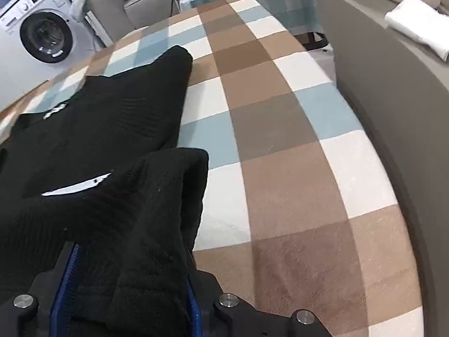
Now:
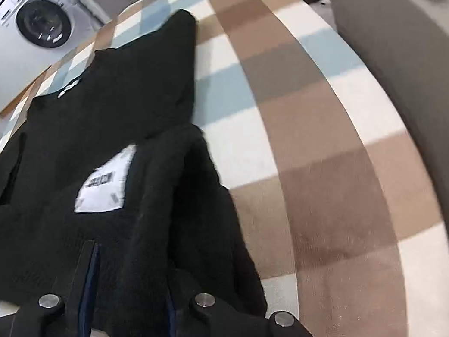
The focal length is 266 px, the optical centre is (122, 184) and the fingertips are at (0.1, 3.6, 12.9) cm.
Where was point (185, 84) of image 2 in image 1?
[170, 128]
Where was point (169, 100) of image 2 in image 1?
[150, 143]
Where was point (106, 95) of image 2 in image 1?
[91, 124]
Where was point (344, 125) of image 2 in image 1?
[330, 193]
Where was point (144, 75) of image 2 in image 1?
[129, 111]
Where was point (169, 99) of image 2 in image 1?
[149, 142]
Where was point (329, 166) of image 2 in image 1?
[307, 238]
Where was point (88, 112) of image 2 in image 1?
[70, 138]
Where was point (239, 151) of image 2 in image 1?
[213, 209]
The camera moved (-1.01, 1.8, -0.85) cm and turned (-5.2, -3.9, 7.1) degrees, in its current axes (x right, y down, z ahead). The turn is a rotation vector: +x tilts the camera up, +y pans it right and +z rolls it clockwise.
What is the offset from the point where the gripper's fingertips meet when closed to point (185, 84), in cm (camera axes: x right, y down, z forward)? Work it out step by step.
Same point in image 1: (170, 128)
Lens distortion: too large to triangulate
Depth by eye ≈ 24.9 cm
Right of the camera ≈ 6.4 cm
Down from the camera ≈ -10.1 cm
From the fingertips = (right, down, depth) - fingertips = (6.4, -10.1, 24.9) - (0.1, 3.6, 12.9) = (6.3, -13.7, 12.0) cm
Is that point where the fingertips would close? no
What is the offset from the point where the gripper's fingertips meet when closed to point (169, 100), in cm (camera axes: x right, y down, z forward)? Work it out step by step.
Same point in image 1: (150, 143)
Lens distortion: too large to triangulate
Depth by eye ≈ 25.7 cm
Right of the camera ≈ 4.8 cm
Down from the camera ≈ -8.6 cm
From the fingertips = (right, down, depth) - fingertips = (4.8, -8.6, 25.7) - (0.1, 3.6, 12.9) = (4.7, -12.2, 12.8) cm
Is that point where the fingertips would close? no
